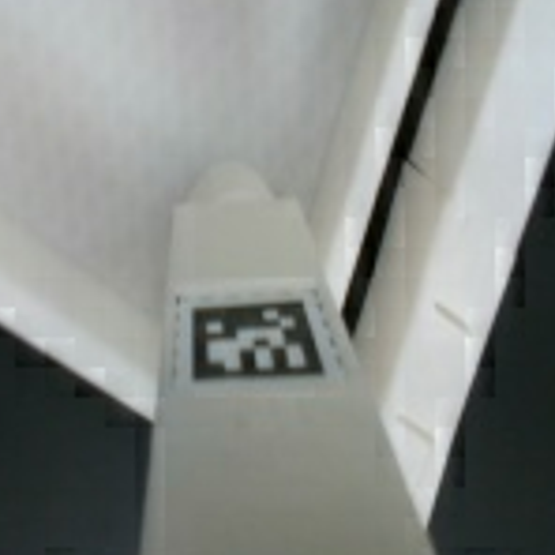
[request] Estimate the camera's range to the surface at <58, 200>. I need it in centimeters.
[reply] approx. 16.8 cm
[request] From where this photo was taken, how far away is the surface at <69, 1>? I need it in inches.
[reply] approx. 6.3 in
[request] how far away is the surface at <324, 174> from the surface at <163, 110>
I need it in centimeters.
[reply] approx. 4.8 cm
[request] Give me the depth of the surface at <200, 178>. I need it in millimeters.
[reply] approx. 173 mm
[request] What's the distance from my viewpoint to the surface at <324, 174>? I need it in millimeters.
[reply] approx. 176 mm
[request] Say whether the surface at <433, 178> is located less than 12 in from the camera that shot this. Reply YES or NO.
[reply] YES
